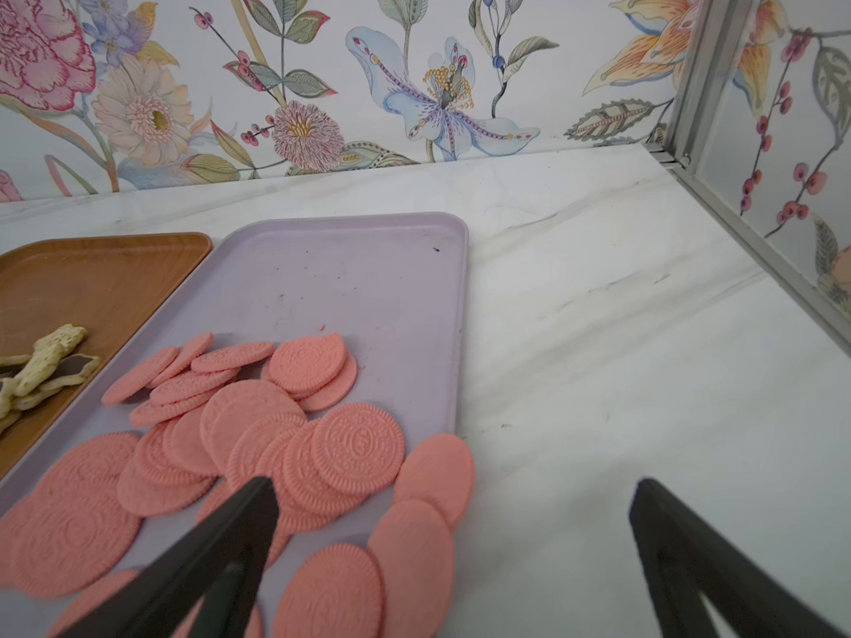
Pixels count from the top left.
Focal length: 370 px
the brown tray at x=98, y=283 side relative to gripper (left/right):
left
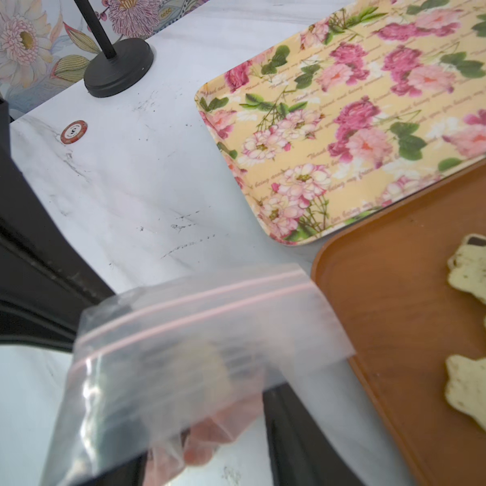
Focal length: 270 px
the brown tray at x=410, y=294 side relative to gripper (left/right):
right
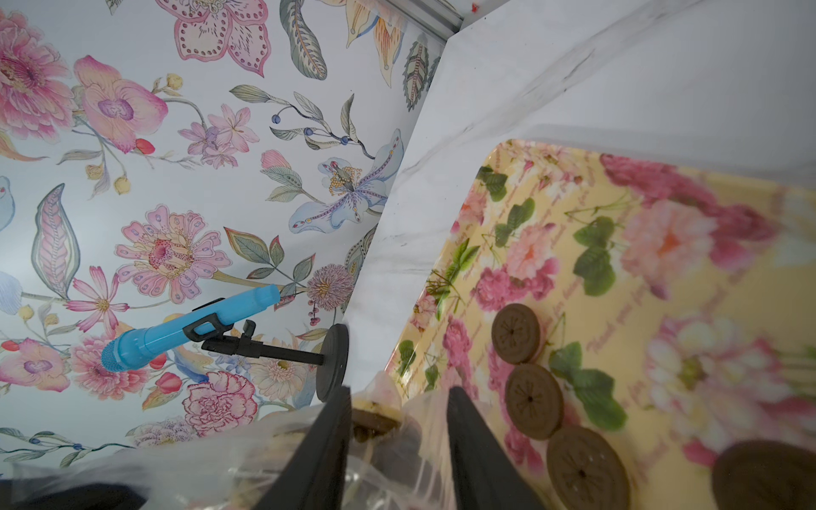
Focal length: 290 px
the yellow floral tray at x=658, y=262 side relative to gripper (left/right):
right
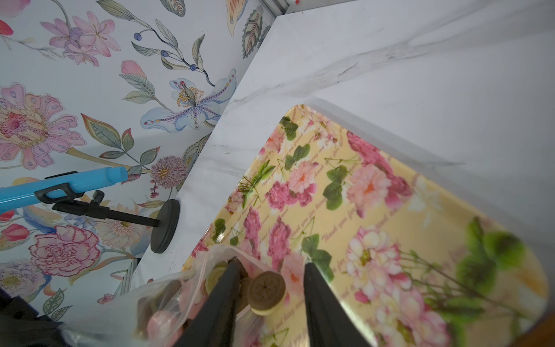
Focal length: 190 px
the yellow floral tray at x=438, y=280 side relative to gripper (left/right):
right
